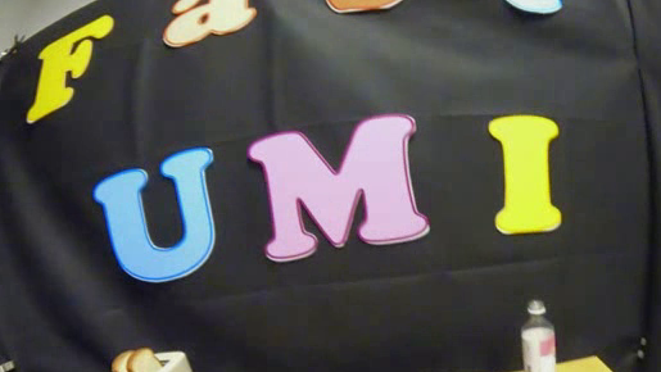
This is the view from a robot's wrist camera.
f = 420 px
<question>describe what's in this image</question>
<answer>Big colorful letters, including a blue U, a pink M and a yellow I, are on a black cloth backdrop, with a bottle at the lower right and what looks like bread in a white toaster at the lower left.</answer>
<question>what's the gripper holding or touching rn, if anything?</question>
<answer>can't tell, no gripper in view</answer>
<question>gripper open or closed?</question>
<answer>not visible, can't tell</answer>
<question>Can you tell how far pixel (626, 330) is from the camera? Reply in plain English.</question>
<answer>I'd say 80.8 centimetres.</answer>
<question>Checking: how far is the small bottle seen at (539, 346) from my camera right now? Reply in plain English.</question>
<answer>Approximately 59.3 centimetres.</answer>
